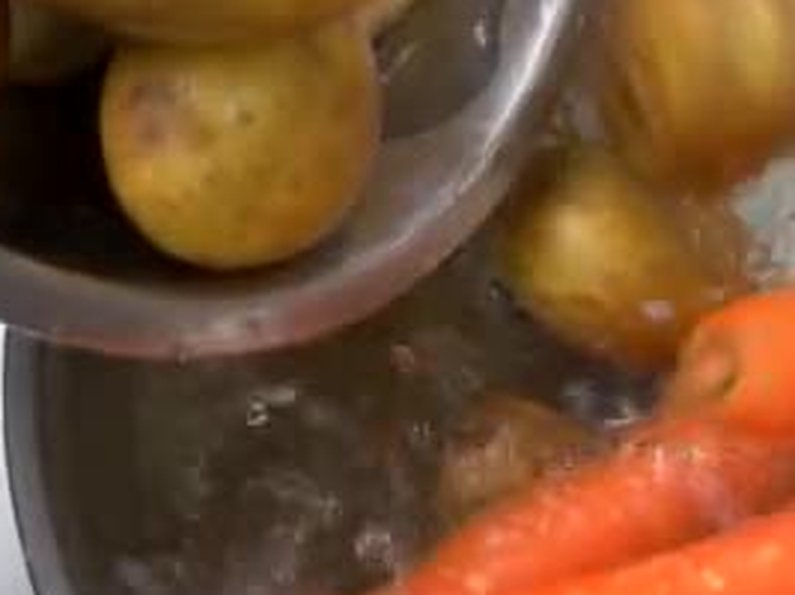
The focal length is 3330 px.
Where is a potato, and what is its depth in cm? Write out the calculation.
Position in the image: (242, 144)
Opposite edges: (108, 174), (379, 111)
Span in the image = sqrt((379 - 108)^2 + (174 - 111)^2) = 278 px
Real span ≈ 5.2 cm
Depth = focal length * real span / span in the image = 3330 * 5.2 / 278 = 62.3 cm
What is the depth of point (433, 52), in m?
0.686
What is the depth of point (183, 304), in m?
0.641
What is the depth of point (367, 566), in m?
0.747
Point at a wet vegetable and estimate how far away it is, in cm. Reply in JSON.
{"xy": [769, 581], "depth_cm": 69.9}
